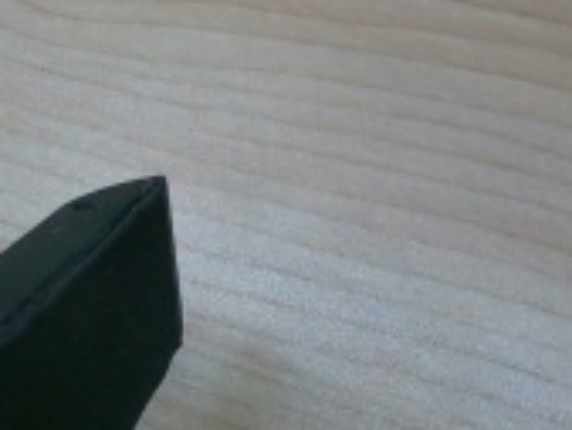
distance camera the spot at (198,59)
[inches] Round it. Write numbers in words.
six inches

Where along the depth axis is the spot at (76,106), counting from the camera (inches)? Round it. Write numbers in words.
six inches

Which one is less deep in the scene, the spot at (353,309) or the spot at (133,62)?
the spot at (353,309)

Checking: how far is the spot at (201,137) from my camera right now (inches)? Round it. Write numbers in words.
five inches

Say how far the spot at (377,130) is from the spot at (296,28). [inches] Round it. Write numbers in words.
one inch

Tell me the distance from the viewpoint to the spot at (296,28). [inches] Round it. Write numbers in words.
six inches

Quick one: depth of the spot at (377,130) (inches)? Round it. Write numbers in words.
five inches

